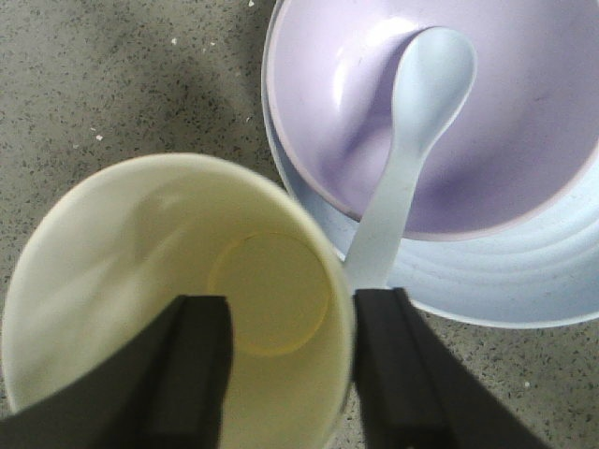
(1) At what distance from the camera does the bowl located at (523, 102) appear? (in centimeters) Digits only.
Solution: 21.1
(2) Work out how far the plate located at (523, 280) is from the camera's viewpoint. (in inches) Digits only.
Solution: 8.7
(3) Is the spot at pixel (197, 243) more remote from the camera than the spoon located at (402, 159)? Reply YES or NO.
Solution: NO
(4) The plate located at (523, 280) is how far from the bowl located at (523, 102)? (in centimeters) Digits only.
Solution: 8.3
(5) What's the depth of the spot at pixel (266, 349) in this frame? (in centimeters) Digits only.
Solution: 17.3
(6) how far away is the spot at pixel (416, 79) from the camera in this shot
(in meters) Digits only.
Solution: 0.231
